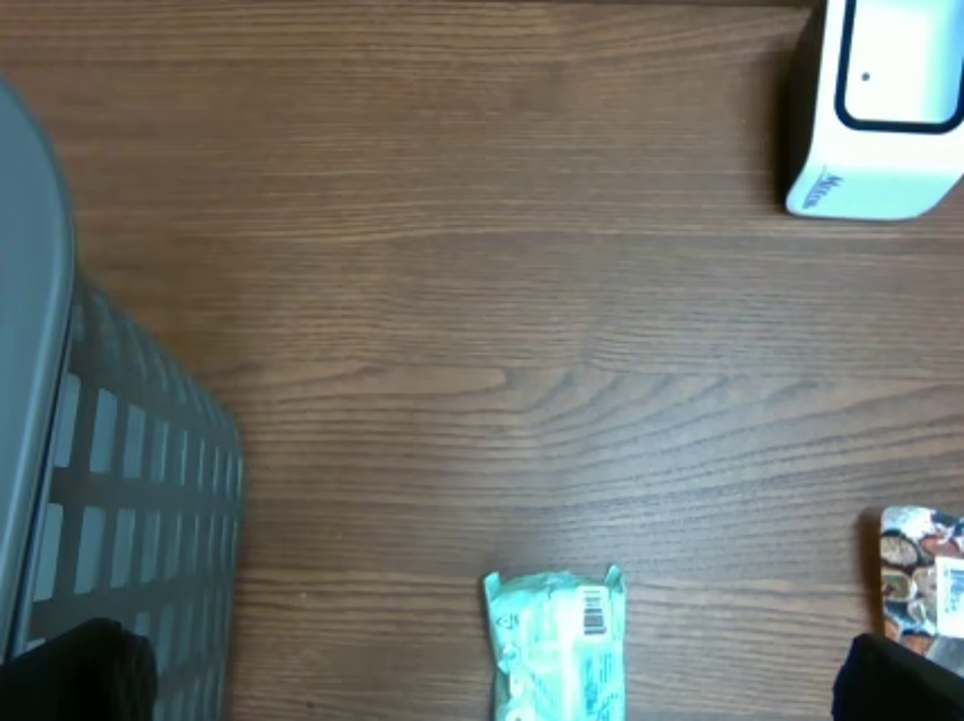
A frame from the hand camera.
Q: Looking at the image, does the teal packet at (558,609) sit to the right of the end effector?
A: Yes
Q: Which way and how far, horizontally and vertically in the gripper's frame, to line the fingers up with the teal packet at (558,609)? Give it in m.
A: It's 0.038 m right and 0.199 m down in the gripper's frame.
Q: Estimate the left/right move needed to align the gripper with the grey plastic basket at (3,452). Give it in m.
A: Around 0.101 m left.
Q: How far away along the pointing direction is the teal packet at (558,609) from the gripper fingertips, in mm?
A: 235 mm or so.
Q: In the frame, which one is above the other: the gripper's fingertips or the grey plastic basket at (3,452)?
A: In the frame, the grey plastic basket at (3,452) is above the gripper's fingertips.
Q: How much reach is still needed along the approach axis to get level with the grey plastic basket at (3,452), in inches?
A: About 2.4 in, forward only.
